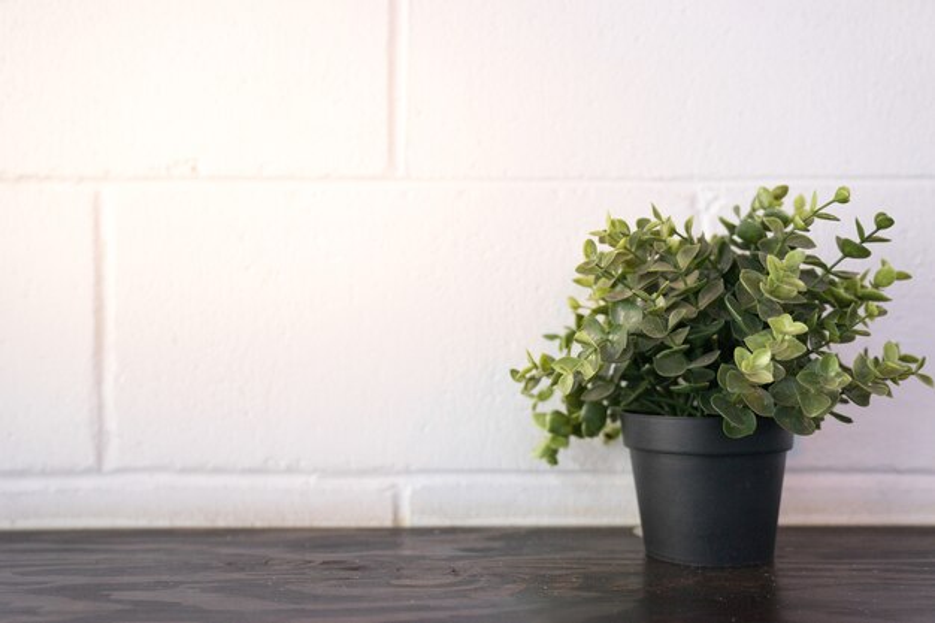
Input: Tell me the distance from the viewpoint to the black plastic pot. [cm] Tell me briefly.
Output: That's 86.8 centimeters.
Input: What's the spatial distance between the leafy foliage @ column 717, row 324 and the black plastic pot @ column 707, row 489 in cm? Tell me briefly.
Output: Close to 10.0 centimeters.
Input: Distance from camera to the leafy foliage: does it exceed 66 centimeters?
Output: Yes
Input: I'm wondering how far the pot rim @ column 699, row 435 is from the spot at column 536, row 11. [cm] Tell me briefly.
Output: Roughly 34.5 centimeters in a straight line.
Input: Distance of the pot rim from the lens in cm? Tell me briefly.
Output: Around 86.3 centimeters.
